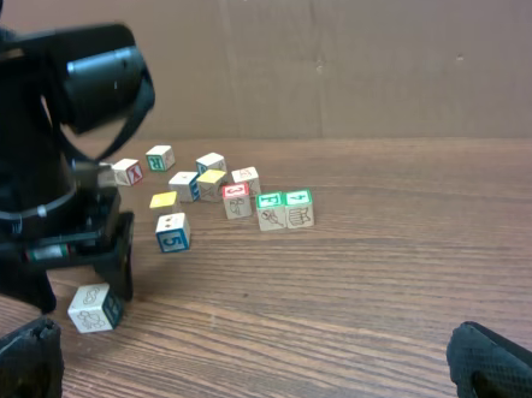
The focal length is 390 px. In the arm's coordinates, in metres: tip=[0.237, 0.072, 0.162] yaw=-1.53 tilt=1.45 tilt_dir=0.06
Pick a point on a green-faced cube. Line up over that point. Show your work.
Green-faced cube: at (272, 221)
Going straight down, the gripper lands: below the image
Offset right in the image ~ -0.018 m
Offset up in the image ~ 0.292 m
Image right, in the arm's axes = (cos(yaw), sin(yaw)) = (cos(-1.53), sin(-1.53)) = (0.041, -0.999)
Image up, in the arm's axes = (-sin(yaw), cos(yaw)) = (0.999, 0.041)
Move = offset right * image right + offset up * image up = -0.018 * (0.041, -0.999) + 0.292 * (0.999, 0.041) = (0.291, 0.030) m
Target = tip + move = (0.237, 0.072) + (0.291, 0.030) = (0.528, 0.102) m
Length of the move = sqrt(0.291**2 + 0.030**2) = 0.293 m
Lined up before the move (within 0.02 m)? 0.293 >= 0.02, so no
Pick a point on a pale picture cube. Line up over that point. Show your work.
Pale picture cube: at (95, 308)
Going straight down, the gripper lands: below the image
Offset right in the image ~ -0.166 m
Offset up in the image ~ 0.166 m
Image right, in the arm's axes = (cos(yaw), sin(yaw)) = (cos(-1.53), sin(-1.53)) = (0.041, -0.999)
Image up, in the arm's axes = (-sin(yaw), cos(yaw)) = (0.999, 0.041)
Move = offset right * image right + offset up * image up = -0.166 * (0.041, -0.999) + 0.166 * (0.999, 0.041) = (0.159, 0.173) m
Target = tip + move = (0.237, 0.072) + (0.159, 0.173) = (0.396, 0.245) m
Length of the move = sqrt(0.159**2 + 0.173**2) = 0.235 m
Lined up before the move (within 0.02 m)? 0.235 >= 0.02, so no
